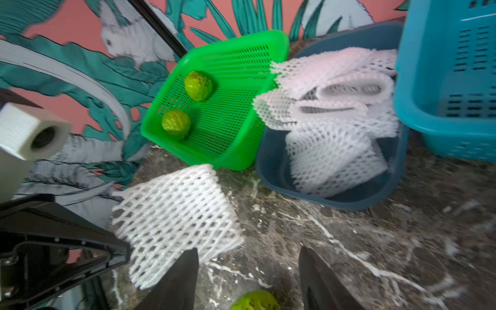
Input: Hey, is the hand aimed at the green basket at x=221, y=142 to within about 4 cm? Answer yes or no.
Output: no
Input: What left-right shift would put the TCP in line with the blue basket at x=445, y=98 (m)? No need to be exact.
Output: 0.25 m right
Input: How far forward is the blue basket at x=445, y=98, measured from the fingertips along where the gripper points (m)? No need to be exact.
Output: 0.16 m
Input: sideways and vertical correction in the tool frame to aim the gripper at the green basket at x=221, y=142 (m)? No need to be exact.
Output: 0.06 m left and 0.06 m down
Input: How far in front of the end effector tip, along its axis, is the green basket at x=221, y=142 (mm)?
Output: 317 mm
